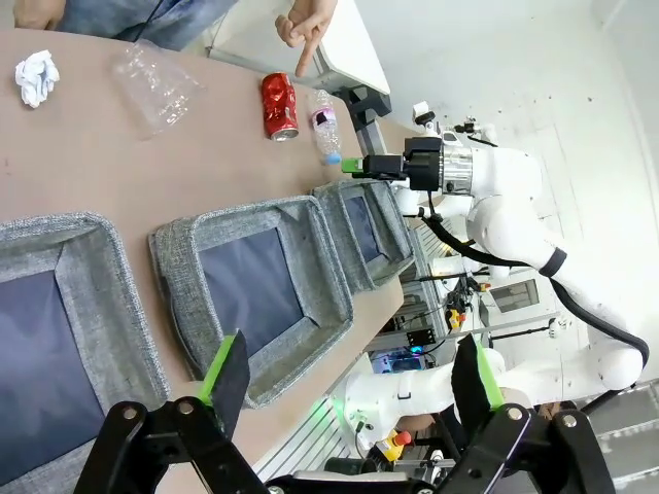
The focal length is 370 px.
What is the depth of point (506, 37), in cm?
284.6
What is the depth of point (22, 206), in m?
0.262
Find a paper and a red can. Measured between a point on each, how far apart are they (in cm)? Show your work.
Paper: pixel (37, 74), depth ≈ 25.6 cm
Red can: pixel (278, 92), depth ≈ 64.2 cm
Difference across the image ≈ 22.7 cm
Depth difference = 64.2 - 25.6 = 38.6 cm
Straight-line distance = √(difference across the image² + depth difference²) = √(22.7² + 38.6²) = 44.8 cm
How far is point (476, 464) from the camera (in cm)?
7.3
